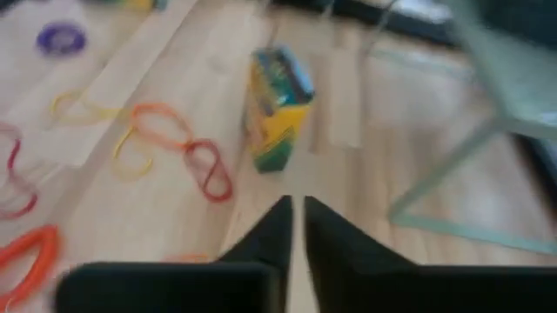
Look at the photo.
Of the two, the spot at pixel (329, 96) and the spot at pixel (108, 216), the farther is the spot at pixel (329, 96).
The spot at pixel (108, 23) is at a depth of 37.8 cm.
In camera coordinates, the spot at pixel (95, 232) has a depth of 22.6 cm.
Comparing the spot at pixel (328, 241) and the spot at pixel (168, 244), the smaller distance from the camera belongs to the spot at pixel (328, 241).
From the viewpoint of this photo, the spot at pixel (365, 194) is 30.1 cm away.
